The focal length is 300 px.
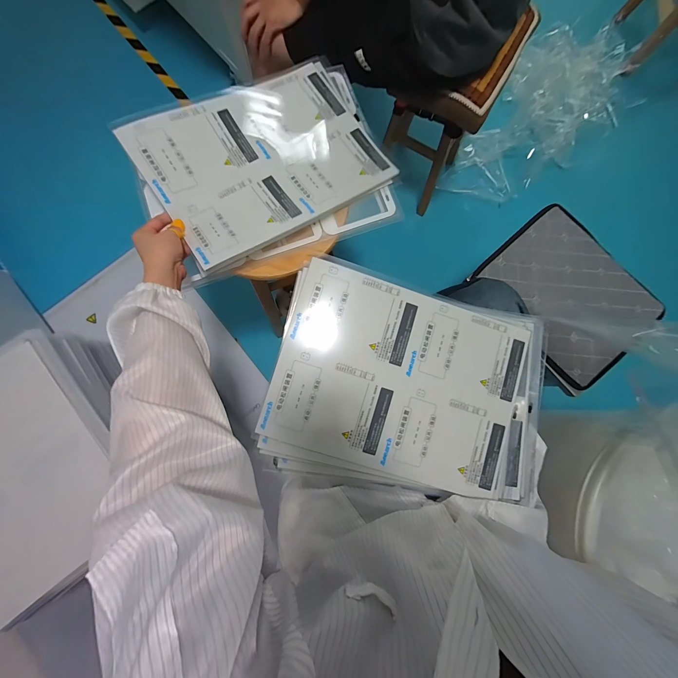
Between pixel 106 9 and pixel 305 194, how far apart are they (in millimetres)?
1828

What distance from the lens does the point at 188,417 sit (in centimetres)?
30.9

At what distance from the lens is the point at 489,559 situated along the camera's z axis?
28.0cm

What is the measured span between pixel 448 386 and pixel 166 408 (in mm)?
379

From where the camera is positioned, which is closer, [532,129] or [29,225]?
[532,129]

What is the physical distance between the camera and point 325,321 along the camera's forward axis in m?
0.446

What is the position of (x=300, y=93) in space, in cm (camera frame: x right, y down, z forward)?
(-7.0, -44.9, 53.9)

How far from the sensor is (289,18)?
0.616 meters

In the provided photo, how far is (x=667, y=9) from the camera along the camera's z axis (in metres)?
1.055

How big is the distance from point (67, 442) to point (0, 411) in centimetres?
13.5

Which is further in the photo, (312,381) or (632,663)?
(312,381)

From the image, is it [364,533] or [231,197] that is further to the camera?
[231,197]

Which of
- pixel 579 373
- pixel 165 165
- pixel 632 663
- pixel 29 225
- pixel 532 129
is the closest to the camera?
pixel 632 663

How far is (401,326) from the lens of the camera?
18.00 inches

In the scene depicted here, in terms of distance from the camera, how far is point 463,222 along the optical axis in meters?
1.249

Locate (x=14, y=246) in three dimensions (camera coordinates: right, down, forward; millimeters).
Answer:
(-1497, -428, 1361)

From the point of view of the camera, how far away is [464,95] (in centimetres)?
67.8

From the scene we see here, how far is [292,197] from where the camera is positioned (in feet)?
1.626

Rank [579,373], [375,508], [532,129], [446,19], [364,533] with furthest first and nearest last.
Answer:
1. [532,129]
2. [579,373]
3. [446,19]
4. [375,508]
5. [364,533]

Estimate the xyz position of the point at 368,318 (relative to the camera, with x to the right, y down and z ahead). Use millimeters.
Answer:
(45, -32, 451)

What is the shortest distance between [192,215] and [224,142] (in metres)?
0.143

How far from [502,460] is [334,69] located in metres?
0.746

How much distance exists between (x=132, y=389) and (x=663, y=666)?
48.6 cm
